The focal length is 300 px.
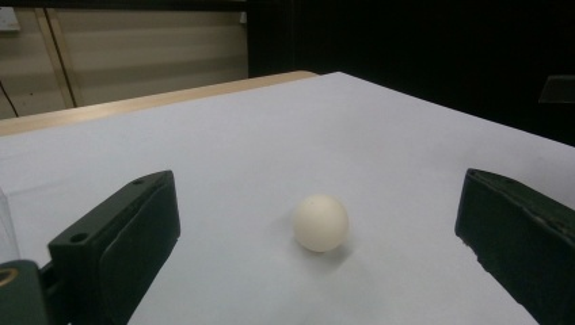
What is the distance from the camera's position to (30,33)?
110.5 cm

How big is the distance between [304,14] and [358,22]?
1.103 ft

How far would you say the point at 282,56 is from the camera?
4.705 ft

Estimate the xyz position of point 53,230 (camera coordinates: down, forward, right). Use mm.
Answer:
(48, 205, -165)

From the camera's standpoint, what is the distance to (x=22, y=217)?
213 mm

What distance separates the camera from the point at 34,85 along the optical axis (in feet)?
3.85

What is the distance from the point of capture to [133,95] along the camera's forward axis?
4.749ft

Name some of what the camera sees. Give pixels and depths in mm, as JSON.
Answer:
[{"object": "ball", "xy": [322, 222], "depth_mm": 192}]

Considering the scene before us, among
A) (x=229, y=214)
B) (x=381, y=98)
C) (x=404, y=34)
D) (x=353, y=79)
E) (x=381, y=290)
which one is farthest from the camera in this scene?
(x=404, y=34)

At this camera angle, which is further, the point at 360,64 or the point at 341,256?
the point at 360,64

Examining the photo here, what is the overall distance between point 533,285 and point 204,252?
182 mm

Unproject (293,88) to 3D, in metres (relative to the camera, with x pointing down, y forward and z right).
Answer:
(-0.129, 0.510, 0.010)

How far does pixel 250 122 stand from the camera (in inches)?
15.12

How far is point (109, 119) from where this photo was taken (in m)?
0.35

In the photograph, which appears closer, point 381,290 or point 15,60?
point 381,290

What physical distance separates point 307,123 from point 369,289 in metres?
0.25

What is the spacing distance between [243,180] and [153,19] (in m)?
1.42

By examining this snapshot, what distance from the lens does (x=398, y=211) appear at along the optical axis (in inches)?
10.18
